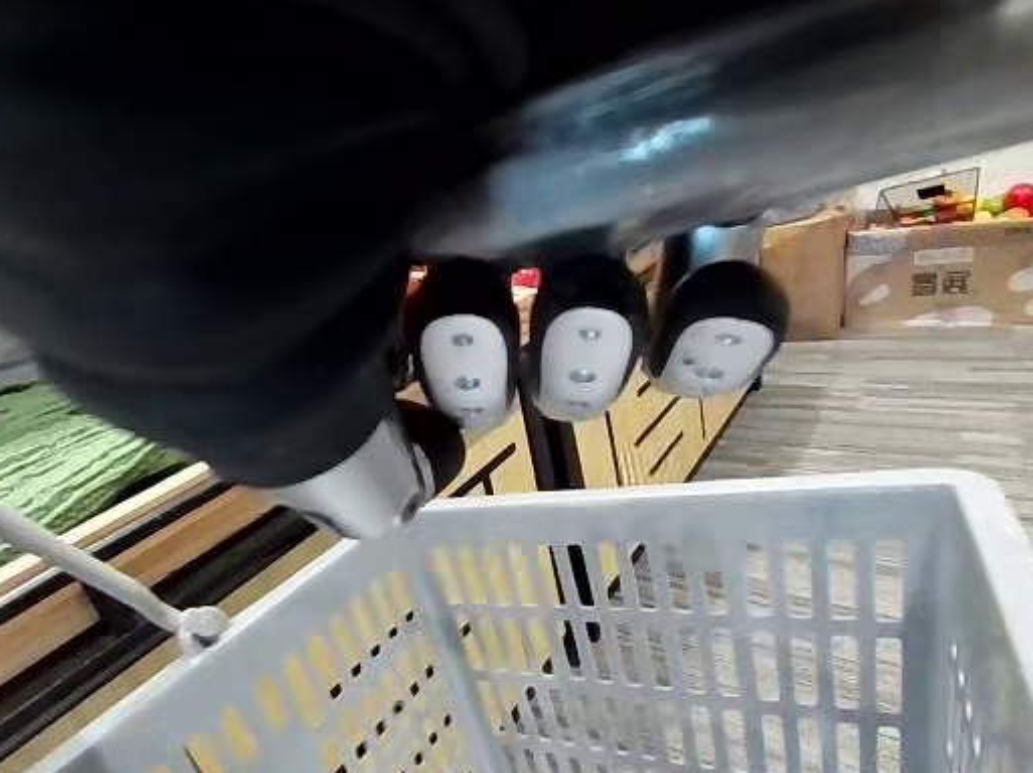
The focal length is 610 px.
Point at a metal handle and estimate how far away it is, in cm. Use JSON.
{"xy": [790, 99], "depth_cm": 5.6}
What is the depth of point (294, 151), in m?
0.05
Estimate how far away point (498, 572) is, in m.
0.30
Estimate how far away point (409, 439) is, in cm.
10.1
